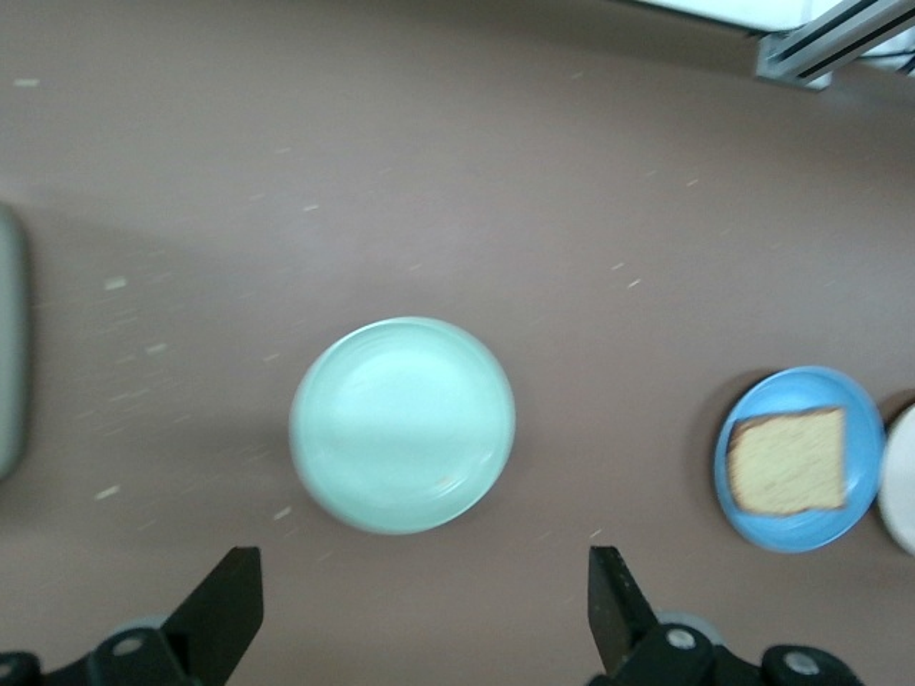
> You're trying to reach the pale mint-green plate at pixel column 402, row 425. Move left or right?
Left.
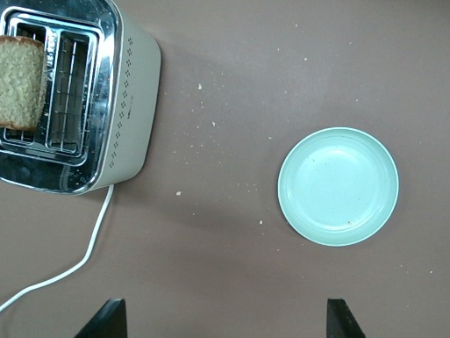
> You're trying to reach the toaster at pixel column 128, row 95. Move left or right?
Left.
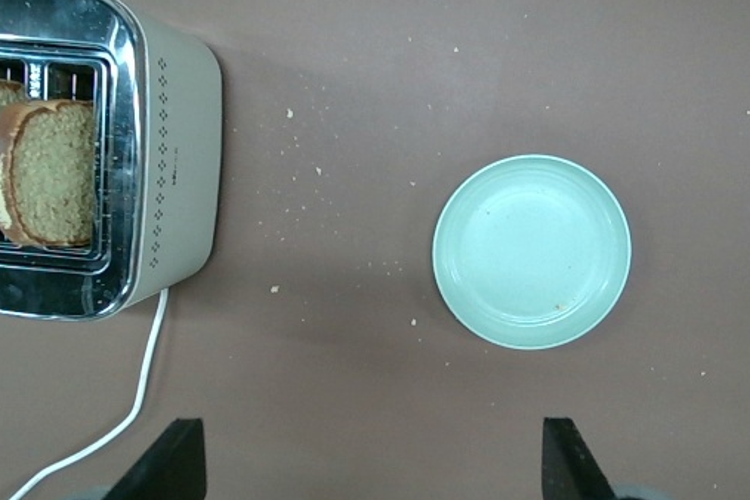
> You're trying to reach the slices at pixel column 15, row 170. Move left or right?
Left.
